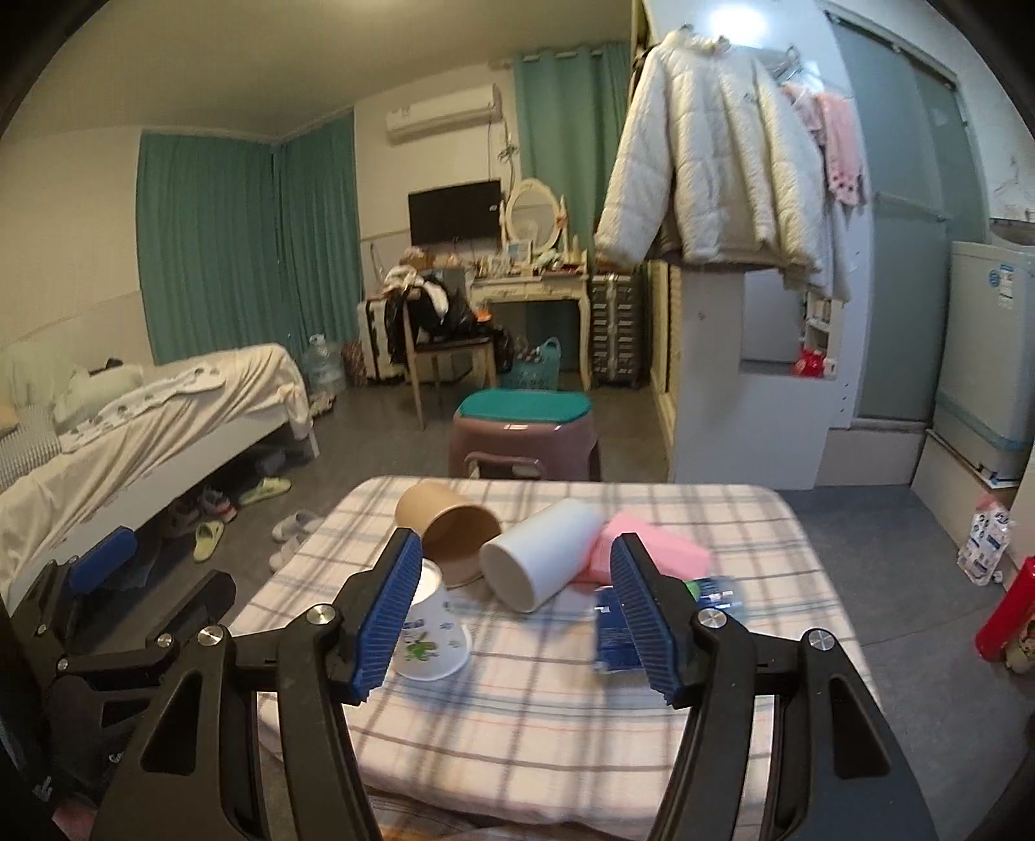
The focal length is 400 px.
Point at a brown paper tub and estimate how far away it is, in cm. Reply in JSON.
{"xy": [454, 526], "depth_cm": 40.1}
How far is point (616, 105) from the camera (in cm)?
194.9
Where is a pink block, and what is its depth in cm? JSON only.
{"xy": [677, 556], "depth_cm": 29.9}
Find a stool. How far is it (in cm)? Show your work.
Position in the image: (501, 427)
Edge pixels: (451, 432), (596, 436)
Span in pixels = √((596 - 451)² + (436 - 432)²) = 145 px
Actual span ≈ 32.9 cm
Distance = focal length × actual span / span in pixels = 400 × 32.9 / 145 = 90.8 cm
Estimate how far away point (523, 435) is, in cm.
83.1
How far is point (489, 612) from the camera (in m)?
0.33
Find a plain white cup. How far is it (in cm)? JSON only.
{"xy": [526, 565], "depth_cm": 29.8}
